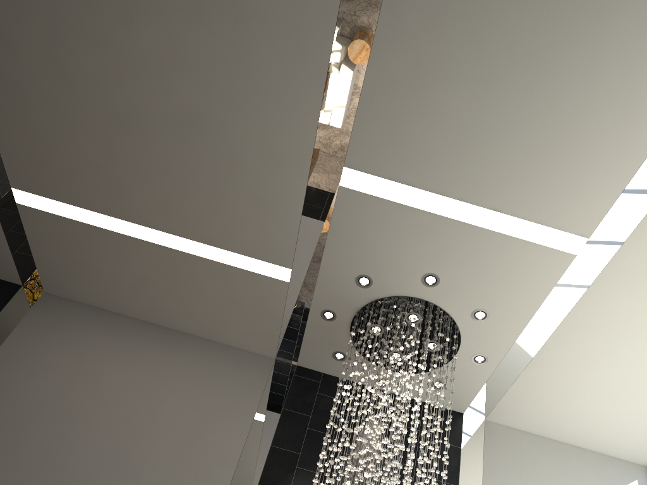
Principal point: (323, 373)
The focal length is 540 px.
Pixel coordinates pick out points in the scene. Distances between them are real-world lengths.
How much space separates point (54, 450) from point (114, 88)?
374 centimetres

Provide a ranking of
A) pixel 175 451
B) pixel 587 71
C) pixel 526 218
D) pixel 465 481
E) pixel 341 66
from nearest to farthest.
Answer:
pixel 587 71 → pixel 341 66 → pixel 526 218 → pixel 175 451 → pixel 465 481

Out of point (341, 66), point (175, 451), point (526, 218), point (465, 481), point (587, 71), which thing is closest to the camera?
point (587, 71)

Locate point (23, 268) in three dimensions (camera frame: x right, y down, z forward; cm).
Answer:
(-385, -134, 699)

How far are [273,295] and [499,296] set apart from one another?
2522 mm

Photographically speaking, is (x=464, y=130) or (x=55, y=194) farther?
(x=55, y=194)

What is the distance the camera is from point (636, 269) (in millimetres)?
5116

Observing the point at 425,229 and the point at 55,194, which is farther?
the point at 55,194

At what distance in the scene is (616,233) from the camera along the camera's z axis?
4884 millimetres

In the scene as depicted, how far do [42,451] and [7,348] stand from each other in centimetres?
155

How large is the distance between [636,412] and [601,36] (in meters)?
4.38

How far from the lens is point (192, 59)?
4507mm

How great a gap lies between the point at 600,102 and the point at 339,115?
2.02 meters

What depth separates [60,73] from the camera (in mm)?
4854

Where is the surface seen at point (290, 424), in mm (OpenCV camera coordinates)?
(-410, 628, 6735)

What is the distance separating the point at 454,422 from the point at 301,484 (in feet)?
7.52

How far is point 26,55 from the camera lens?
480 cm

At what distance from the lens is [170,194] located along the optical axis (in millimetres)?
5603

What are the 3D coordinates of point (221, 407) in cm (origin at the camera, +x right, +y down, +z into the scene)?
(-126, 41, 670)

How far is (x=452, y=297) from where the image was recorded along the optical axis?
5842 mm

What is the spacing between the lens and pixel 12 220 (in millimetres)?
6373

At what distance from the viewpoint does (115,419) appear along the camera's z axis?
6340 mm

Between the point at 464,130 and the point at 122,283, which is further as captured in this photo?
the point at 122,283
